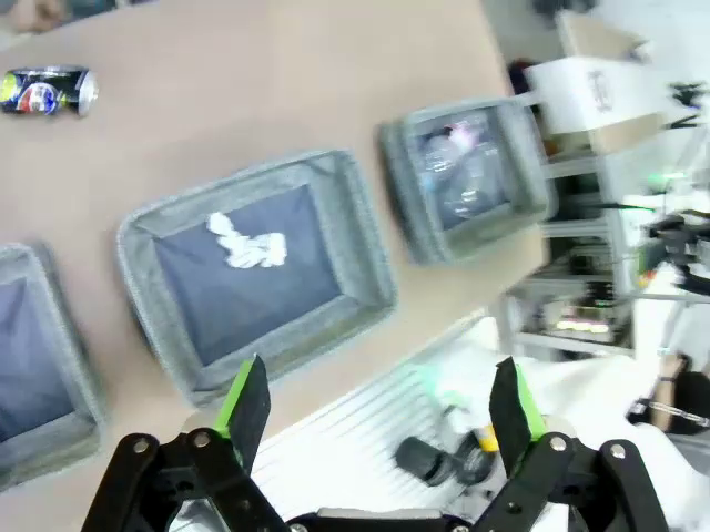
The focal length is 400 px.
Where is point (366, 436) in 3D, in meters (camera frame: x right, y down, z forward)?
(0.013, 0.326, 0.758)

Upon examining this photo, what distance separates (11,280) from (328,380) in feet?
1.40

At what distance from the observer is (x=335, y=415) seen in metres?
0.71

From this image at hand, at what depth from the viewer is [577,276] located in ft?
5.68

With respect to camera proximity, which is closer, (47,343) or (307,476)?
(47,343)

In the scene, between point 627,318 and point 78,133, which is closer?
point 78,133

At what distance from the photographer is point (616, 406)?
534mm

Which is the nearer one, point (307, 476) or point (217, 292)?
point (217, 292)

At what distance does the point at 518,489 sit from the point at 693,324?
3.21 m

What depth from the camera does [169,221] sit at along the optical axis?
0.42m

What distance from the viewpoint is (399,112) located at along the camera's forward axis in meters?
0.59

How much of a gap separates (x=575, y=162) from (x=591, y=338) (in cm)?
114.8

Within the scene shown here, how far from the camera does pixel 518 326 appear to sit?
85.20 inches

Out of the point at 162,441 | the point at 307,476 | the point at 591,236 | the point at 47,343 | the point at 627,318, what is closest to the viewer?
the point at 47,343

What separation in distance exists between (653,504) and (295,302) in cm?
47.2

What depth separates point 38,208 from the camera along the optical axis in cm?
34.0

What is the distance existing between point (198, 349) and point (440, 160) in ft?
1.39

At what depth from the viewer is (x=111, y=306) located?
39.2 centimetres

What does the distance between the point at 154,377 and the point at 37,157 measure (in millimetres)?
291

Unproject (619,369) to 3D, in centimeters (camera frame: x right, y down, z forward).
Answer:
(44.6, 16.8, 58.0)

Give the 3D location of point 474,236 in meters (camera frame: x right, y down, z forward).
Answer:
(0.191, -0.059, 0.656)

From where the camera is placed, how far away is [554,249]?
200.4 centimetres

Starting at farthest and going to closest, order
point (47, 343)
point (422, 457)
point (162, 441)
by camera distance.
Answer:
1. point (422, 457)
2. point (162, 441)
3. point (47, 343)
